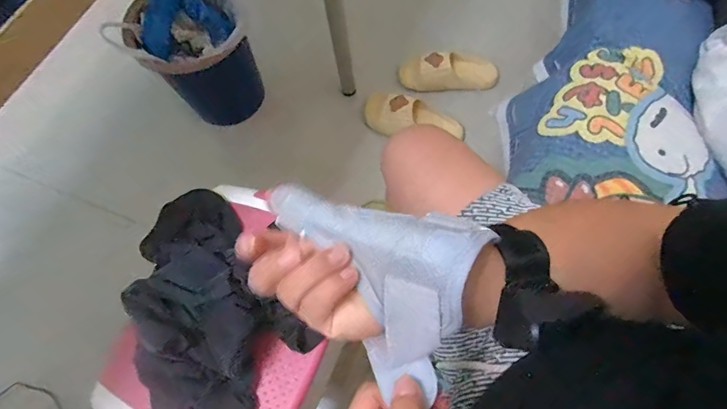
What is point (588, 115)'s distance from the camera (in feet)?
1.913

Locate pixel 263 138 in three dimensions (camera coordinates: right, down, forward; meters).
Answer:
(-0.328, -0.220, 1.375)

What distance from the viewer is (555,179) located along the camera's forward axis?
56.4 centimetres

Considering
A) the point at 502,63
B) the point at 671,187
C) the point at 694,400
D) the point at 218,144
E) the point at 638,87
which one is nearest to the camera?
the point at 694,400

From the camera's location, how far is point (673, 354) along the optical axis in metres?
0.284

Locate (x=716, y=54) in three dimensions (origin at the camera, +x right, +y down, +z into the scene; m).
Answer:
(0.559, -0.238, 0.611)

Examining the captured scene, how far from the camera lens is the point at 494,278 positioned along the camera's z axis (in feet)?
0.907

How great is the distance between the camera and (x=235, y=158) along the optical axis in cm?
136.8

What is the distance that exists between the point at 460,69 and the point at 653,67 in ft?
1.899

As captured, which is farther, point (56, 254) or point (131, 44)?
point (56, 254)

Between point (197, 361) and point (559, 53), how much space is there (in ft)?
2.615

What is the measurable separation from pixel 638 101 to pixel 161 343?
0.704m

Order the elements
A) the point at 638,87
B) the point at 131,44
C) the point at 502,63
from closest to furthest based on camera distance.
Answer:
the point at 638,87 < the point at 131,44 < the point at 502,63

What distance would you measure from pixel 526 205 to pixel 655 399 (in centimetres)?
23.2

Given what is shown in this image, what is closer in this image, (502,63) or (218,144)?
(218,144)

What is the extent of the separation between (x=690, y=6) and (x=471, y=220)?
0.628m

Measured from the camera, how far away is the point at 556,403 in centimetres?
32.3

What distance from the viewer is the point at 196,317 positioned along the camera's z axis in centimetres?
43.1

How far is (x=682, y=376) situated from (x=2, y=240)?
131.0 cm

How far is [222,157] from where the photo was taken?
4.422 feet

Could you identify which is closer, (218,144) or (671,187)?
(671,187)

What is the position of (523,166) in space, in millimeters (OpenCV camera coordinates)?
(247, -58, 612)

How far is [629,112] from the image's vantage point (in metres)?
0.581
